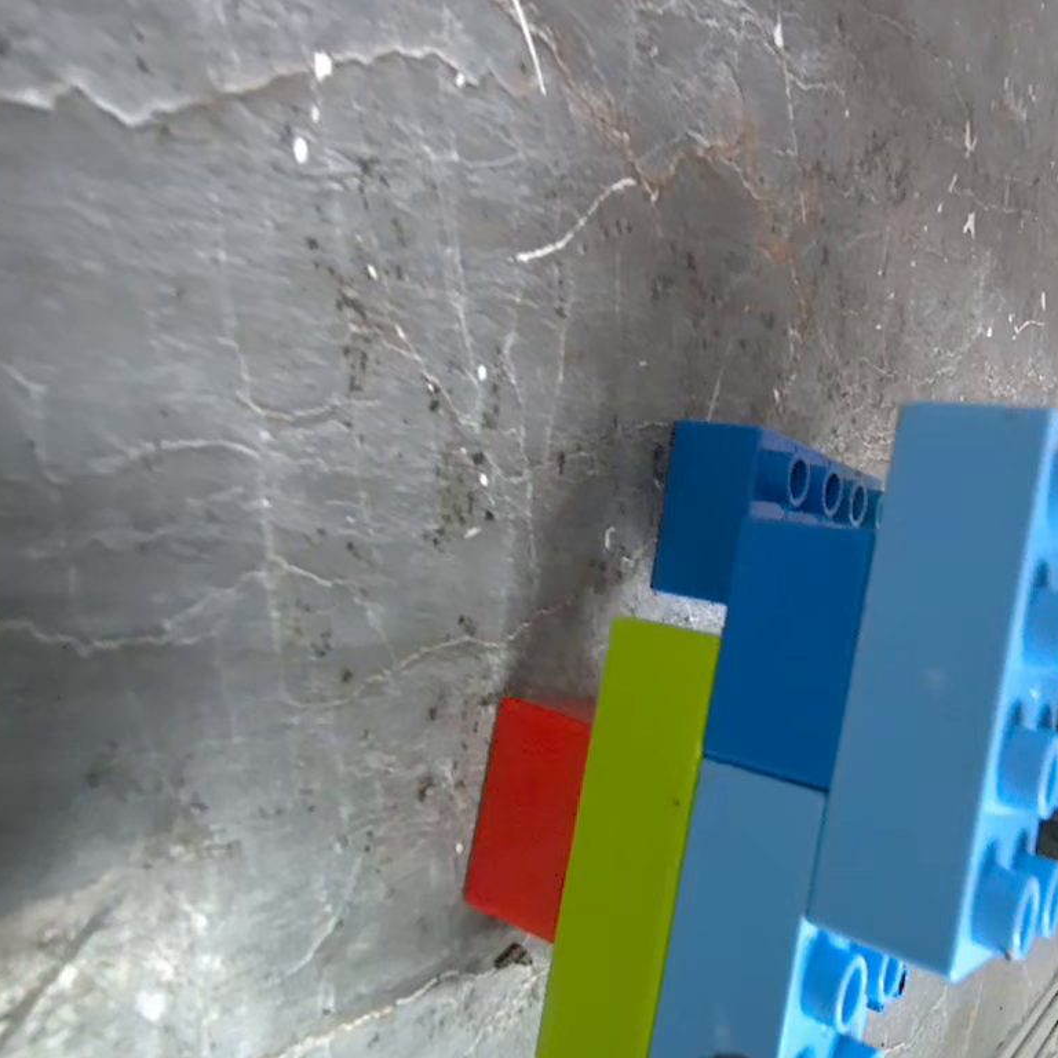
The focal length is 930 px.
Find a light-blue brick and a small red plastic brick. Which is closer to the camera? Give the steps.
Light-blue brick: pixel (960, 762), depth ≈ 10.7 cm
Small red plastic brick: pixel (537, 751), depth ≈ 14.4 cm
Depths: 10.7 < 14.4
Closer to the camera: light-blue brick
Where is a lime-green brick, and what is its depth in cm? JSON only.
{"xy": [648, 733], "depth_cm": 12.7}
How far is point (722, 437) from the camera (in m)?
0.171
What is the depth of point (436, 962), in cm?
14.5
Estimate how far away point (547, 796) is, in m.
0.143
